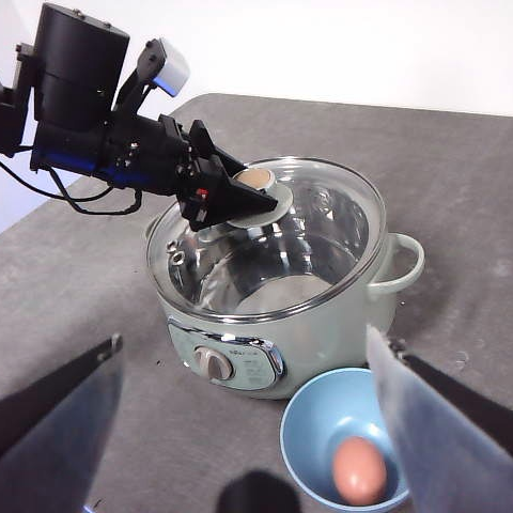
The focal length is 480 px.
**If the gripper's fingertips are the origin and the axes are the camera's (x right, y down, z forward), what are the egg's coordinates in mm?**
(87, 144, 247)

